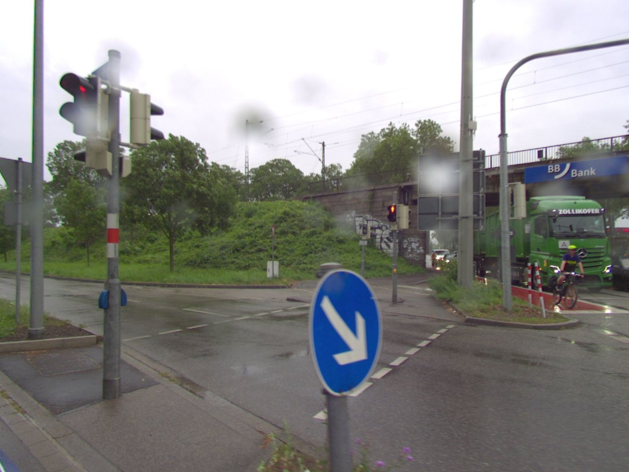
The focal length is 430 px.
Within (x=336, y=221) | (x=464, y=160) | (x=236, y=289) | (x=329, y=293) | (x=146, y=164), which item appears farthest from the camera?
(x=336, y=221)

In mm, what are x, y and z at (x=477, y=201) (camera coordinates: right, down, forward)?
(5360, -1109, 13843)

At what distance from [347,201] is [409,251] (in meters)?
6.82

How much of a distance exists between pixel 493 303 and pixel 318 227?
22.4 metres

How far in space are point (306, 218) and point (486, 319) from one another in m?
24.4

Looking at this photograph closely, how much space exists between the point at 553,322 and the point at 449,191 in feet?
20.2

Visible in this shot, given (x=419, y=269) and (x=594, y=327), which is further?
(x=419, y=269)

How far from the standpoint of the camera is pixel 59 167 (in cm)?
5223

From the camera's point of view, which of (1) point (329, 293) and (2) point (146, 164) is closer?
(1) point (329, 293)

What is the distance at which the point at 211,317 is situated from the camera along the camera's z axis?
1066cm

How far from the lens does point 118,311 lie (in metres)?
11.8

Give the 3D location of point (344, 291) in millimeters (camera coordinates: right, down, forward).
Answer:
(1406, 2521, 19979)

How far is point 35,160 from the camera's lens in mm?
6913

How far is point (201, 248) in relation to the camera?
36.8m

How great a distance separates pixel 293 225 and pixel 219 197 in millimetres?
7757

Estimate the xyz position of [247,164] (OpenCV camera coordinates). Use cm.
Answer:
(-660, -694, 4313)

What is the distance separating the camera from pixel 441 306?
13.0 meters

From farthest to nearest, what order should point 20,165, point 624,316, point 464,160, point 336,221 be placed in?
point 336,221
point 464,160
point 624,316
point 20,165

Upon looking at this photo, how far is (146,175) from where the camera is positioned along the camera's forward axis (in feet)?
86.9

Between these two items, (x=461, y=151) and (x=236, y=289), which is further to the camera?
(x=236, y=289)

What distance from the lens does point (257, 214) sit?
36.8 metres

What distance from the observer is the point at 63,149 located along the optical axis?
54.2 meters

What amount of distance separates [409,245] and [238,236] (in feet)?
44.3
